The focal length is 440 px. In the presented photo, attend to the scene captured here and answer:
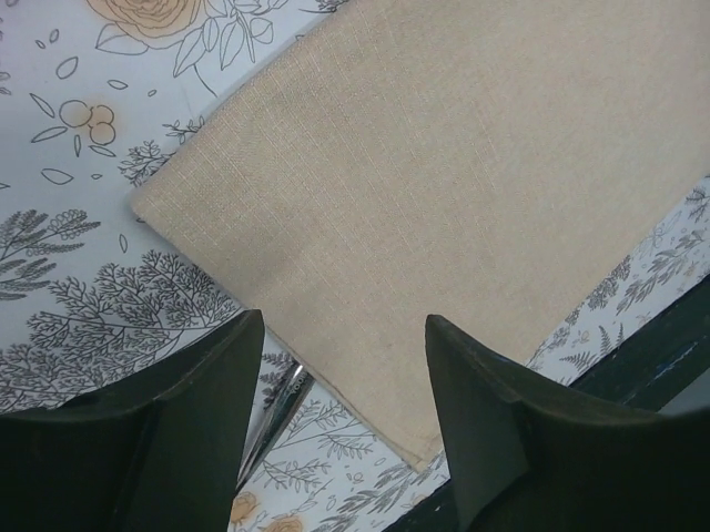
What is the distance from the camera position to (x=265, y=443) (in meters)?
0.23

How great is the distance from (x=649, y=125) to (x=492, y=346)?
0.574ft

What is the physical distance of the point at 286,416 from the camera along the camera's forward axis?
226 mm

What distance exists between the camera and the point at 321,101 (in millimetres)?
182

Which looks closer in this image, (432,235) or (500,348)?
(432,235)

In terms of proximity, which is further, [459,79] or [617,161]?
[617,161]

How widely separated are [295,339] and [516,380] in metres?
0.14

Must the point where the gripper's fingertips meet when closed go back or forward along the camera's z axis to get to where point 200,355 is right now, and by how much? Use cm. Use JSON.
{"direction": "back", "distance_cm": 4.9}

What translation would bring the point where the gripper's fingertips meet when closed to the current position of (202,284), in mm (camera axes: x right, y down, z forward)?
(-60, -12, 37)

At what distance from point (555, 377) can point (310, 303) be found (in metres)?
0.22

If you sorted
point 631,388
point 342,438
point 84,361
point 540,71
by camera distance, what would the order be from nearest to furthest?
point 84,361
point 540,71
point 342,438
point 631,388

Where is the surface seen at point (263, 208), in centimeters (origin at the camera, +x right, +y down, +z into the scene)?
(-3.5, -2.6, 18.7)

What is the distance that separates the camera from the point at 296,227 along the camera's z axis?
0.20 metres

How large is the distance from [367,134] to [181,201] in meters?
0.09

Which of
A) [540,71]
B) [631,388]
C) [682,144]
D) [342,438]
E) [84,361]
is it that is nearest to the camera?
[84,361]

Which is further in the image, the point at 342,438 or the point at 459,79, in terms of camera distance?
the point at 342,438

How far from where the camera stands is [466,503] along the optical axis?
0.10m

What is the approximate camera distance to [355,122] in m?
0.19

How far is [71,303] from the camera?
16.6 cm

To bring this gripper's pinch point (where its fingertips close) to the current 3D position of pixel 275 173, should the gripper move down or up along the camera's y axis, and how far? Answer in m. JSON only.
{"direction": "up", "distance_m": 0.059}

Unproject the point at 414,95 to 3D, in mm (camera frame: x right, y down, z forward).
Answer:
(31, -80, 199)

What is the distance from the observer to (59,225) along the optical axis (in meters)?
0.16

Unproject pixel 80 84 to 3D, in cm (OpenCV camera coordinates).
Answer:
(-9.0, -6.3, 14.5)

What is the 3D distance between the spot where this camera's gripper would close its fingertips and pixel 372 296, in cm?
7.9

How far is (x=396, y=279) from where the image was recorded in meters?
0.23

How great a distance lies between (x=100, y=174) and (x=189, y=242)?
0.04 meters

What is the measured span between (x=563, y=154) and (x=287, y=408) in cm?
21.2
